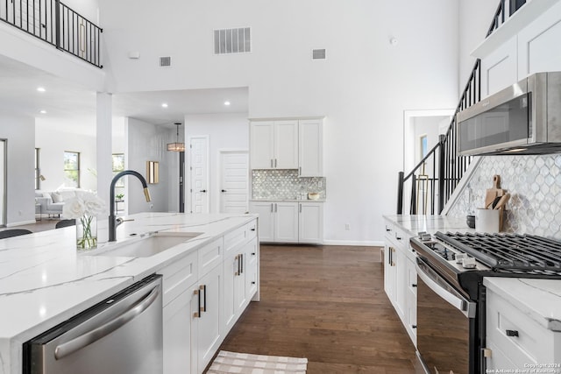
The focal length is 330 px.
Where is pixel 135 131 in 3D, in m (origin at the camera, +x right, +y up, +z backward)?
(-3.98, 1.51, -9.09)

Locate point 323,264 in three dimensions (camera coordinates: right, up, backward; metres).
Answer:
(0.61, -1.10, -4.67)

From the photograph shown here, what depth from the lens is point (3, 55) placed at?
4.48m

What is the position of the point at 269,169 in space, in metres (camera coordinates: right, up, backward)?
(-0.21, 0.33, -6.24)

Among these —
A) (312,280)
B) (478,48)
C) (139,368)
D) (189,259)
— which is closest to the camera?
(139,368)

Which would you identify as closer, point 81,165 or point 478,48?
point 478,48

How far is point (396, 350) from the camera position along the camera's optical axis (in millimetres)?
2350

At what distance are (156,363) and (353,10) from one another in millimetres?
6270

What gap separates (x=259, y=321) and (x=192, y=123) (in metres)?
6.65

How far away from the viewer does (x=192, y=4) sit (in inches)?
247

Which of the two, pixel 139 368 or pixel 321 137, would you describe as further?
pixel 321 137

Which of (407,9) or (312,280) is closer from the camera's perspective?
(312,280)

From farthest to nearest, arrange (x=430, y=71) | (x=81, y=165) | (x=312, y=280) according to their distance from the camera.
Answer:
(x=81, y=165) → (x=430, y=71) → (x=312, y=280)

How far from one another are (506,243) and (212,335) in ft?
5.66

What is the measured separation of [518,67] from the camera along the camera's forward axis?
188 cm

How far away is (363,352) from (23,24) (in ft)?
25.7

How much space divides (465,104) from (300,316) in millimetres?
2648

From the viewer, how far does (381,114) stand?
5973 millimetres

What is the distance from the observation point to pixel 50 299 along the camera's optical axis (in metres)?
0.97

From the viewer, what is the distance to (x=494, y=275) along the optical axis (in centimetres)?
122

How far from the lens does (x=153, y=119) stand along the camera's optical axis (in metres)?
9.19

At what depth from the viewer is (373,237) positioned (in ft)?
19.8

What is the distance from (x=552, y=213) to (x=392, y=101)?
14.6 feet
